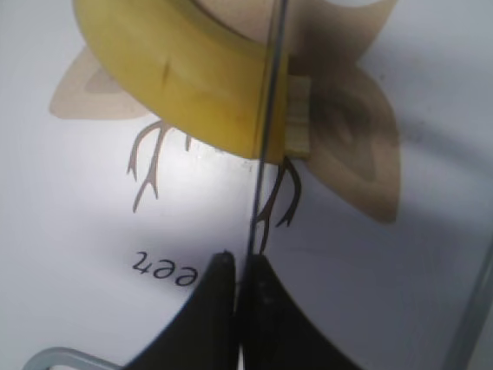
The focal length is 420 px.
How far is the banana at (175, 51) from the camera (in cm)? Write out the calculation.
Real size ~ 3.4 cm
Edges: (140, 102), (203, 14)
Size in pixels = sqrt((203 - 140)**2 + (102 - 14)**2) = 108 px
Distance from the camera = focal length * real size / size in pixels = 420 * 3.4 / 108 = 13.2 cm
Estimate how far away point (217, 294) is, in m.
0.093
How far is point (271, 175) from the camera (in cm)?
15.8
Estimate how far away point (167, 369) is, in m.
0.067
